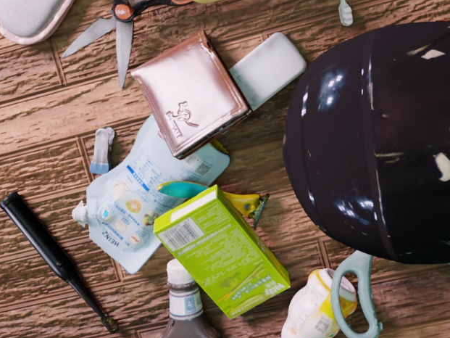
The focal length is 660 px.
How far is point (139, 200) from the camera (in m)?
0.760
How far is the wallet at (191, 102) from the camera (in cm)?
74.0
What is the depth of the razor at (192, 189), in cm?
75.6
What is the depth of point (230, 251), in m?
0.742
